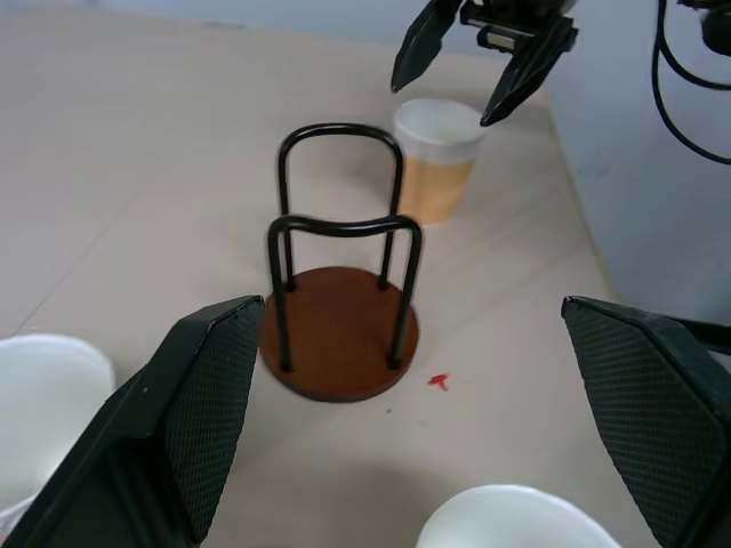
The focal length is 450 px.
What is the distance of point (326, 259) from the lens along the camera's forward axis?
0.340 m

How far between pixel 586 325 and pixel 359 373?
0.186 m

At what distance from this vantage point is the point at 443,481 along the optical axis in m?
0.235

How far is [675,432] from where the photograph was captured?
0.219ft

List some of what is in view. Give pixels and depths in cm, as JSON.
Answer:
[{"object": "cup", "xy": [439, 161], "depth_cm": 33.1}]

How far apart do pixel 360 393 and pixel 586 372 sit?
17.9 cm

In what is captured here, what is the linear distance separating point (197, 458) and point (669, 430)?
0.072 metres

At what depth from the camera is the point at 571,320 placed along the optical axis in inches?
4.01

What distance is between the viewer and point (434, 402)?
26.7 cm

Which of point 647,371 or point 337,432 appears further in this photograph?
point 337,432

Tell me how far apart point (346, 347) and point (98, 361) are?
0.141 meters

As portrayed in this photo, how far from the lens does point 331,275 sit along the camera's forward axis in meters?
0.318

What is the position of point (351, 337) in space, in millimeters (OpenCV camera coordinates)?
(-9, 39, 284)

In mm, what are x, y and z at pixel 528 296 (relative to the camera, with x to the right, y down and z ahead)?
(119, 15, 328)

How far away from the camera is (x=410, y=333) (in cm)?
28.8

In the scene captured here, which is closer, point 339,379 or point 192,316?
point 192,316

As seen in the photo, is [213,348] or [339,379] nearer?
[213,348]

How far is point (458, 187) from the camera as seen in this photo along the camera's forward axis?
1.183ft
